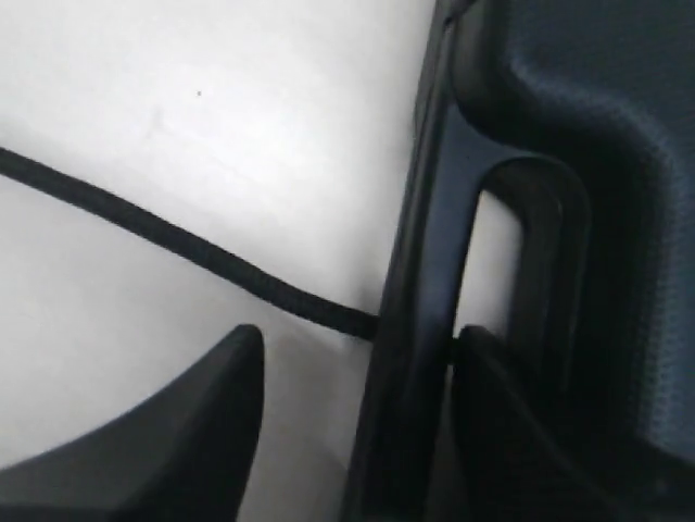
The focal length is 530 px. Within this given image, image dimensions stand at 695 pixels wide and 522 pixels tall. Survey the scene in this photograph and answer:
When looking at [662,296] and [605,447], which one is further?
[662,296]

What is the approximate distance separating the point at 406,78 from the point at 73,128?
0.316 ft

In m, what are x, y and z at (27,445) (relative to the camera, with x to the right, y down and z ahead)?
(-0.083, 0.053, 0.140)

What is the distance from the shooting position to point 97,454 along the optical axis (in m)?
0.065

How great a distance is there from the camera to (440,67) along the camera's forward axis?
126mm

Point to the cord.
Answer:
(164, 231)

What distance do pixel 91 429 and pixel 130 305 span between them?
0.110ft

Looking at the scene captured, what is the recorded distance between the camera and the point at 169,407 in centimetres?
8.0

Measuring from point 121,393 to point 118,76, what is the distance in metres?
0.087

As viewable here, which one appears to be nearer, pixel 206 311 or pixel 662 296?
pixel 662 296

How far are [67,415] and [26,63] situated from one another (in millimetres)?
95

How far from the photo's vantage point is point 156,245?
149 millimetres

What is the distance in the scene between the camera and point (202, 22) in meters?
0.155

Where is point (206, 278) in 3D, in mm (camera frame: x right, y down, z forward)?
(-39, 11, 150)

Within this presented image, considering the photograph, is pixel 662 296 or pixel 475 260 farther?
pixel 475 260

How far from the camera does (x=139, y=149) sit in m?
0.150

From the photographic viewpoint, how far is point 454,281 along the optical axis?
11.8 centimetres

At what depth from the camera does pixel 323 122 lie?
0.159m
